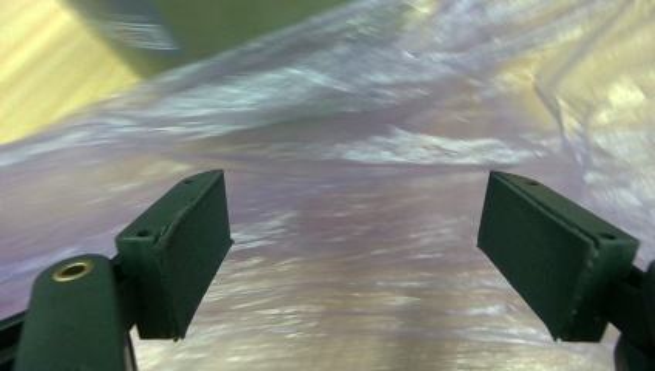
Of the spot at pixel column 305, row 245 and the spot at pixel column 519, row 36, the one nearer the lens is the spot at pixel column 305, row 245.
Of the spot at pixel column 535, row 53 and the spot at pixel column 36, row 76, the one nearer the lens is the spot at pixel column 535, row 53.
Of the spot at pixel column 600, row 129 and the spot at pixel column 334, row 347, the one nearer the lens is the spot at pixel column 334, row 347.
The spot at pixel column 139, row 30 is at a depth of 11.5 centimetres.
